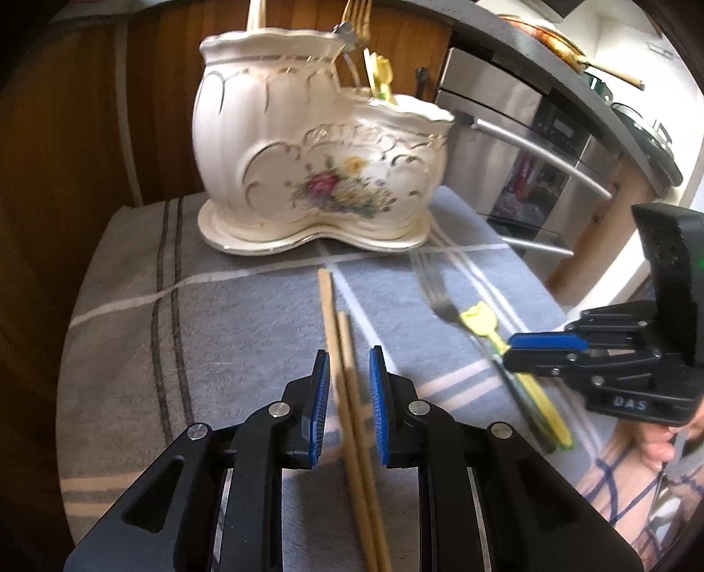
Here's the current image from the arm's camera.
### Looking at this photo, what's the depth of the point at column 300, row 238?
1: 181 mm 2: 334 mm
1

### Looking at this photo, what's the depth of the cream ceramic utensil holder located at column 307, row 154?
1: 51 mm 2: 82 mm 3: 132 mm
3

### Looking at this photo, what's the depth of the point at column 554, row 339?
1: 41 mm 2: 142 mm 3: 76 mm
2

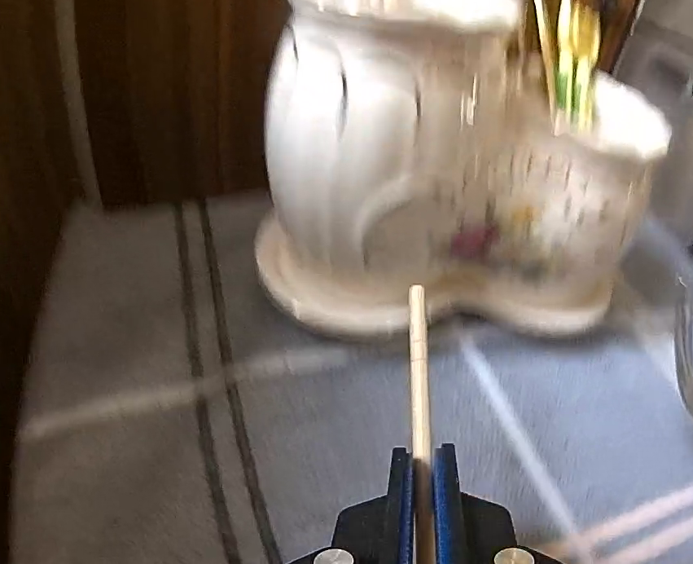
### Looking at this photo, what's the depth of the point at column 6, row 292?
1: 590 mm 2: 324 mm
2

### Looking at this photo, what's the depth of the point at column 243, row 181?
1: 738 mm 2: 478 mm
2

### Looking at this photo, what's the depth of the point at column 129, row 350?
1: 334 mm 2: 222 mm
2

